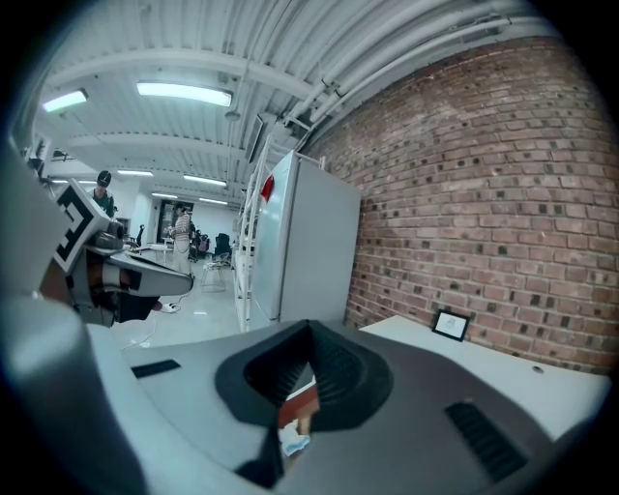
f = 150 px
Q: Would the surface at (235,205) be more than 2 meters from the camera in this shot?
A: Yes
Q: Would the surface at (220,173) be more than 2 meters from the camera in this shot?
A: Yes
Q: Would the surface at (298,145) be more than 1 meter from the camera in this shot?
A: Yes
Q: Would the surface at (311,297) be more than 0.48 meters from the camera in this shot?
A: Yes
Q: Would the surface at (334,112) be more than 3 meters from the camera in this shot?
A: No
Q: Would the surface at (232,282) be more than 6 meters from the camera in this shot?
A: No
